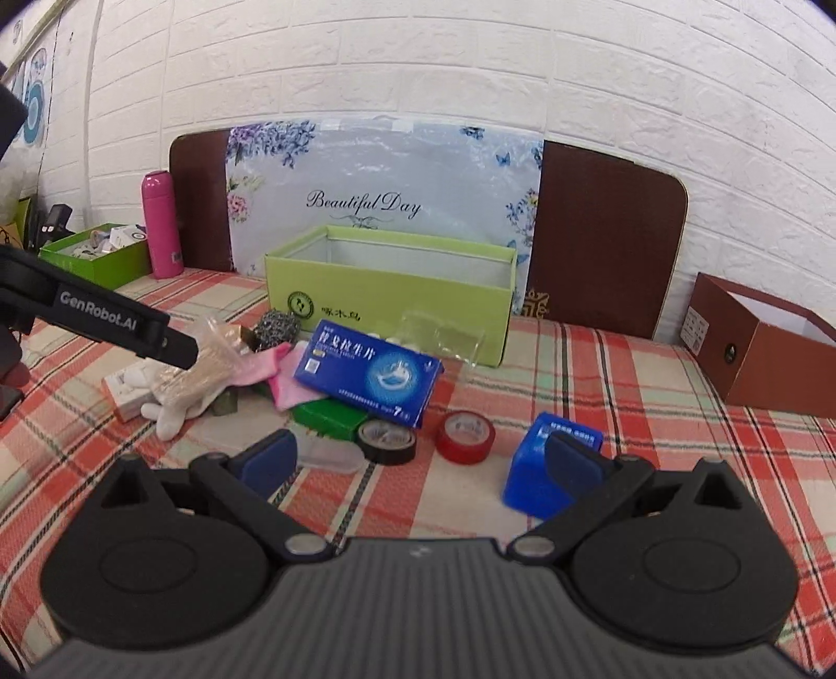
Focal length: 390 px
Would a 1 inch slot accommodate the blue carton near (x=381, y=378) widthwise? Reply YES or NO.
NO.
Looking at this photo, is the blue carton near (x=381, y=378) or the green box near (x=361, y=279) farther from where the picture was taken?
The green box.
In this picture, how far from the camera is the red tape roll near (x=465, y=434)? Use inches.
11.6 inches.
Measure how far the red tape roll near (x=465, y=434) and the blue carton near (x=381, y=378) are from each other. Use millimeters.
79 millimeters.
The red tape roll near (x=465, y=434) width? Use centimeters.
4.4 centimeters.
